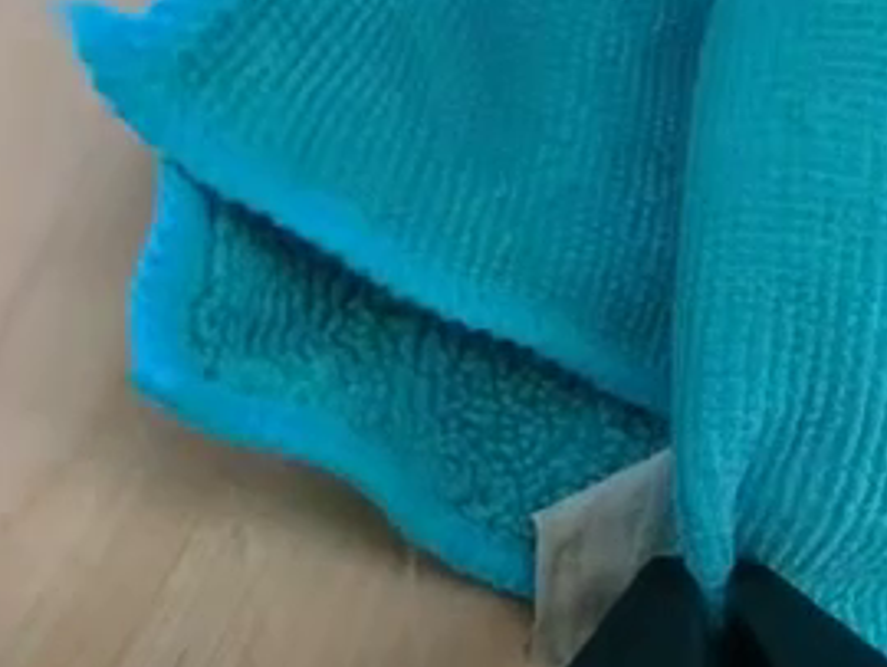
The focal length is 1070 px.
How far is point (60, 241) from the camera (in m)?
0.092
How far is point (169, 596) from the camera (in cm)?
9.1
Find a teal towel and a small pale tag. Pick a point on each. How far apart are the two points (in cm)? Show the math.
Teal towel: pixel (602, 103), depth ~ 12.4 cm
Small pale tag: pixel (602, 533), depth ~ 11.0 cm
Difference across the image ~ 4.9 cm
Depth difference = 12.4 - 11.0 = 1.4 cm
Total distance = sqrt(difference across the image**2 + depth difference**2) = sqrt(4.9**2 + 1.4**2) = 5.1 cm
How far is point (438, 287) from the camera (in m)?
0.106
